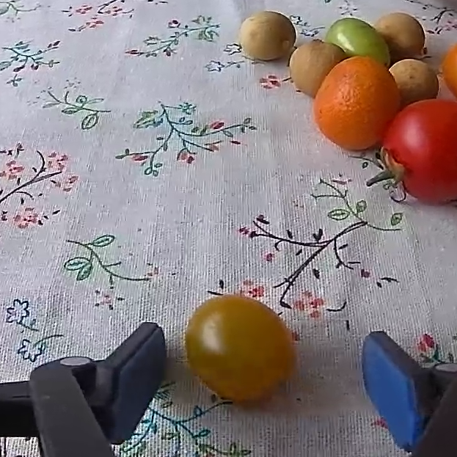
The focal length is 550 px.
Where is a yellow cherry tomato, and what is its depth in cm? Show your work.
Position in the image: (240, 347)
Opposite edges: (197, 306), (279, 388)
Size in pixels = sqrt((279 - 197)**2 + (388 - 306)**2) = 116 px
Actual size ~ 3.1 cm
Depth = focal length * actual size / size in pixels = 550 * 3.1 / 116 = 14.7 cm
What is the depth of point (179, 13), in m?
0.286
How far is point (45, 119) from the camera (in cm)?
22.3
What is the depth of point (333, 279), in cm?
17.9
